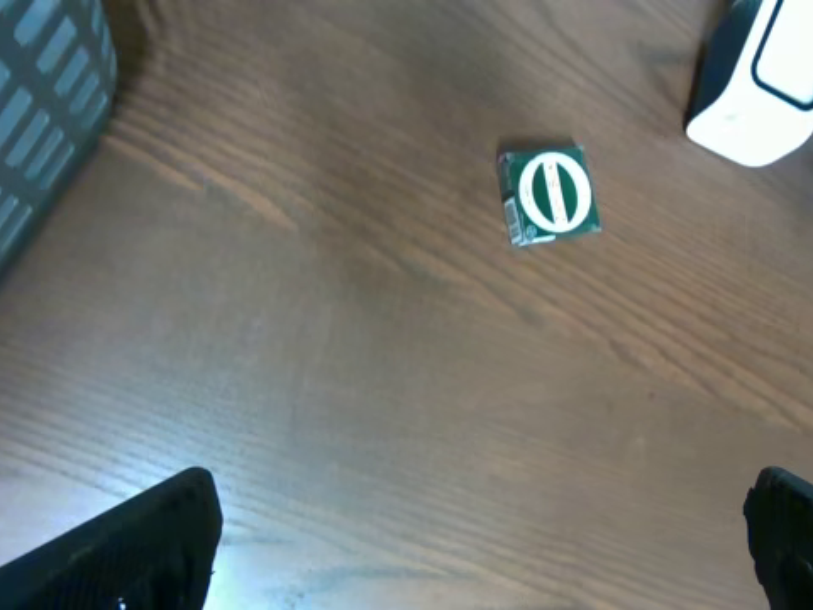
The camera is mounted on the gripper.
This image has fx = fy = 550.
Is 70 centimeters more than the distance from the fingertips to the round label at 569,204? yes
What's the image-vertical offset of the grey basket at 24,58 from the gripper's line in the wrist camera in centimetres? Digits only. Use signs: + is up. +6.6
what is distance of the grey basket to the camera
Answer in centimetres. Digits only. 20.0
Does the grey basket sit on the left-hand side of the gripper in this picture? yes
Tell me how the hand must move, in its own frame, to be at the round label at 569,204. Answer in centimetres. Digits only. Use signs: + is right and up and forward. [+6.6, -3.6, +31.7]
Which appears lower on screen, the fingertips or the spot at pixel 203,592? the spot at pixel 203,592
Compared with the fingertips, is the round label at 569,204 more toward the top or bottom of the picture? top
